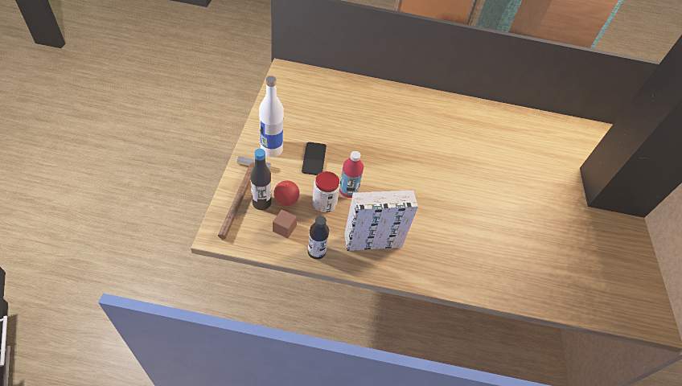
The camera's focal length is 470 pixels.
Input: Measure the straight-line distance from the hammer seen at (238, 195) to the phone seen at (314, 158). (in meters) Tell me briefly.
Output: Roughly 0.30 meters in a straight line.
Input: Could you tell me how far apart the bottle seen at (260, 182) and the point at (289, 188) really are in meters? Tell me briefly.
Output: Around 0.11 meters.
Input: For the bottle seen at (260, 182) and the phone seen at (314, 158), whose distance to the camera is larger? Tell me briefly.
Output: the phone
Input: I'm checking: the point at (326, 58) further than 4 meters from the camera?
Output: nope
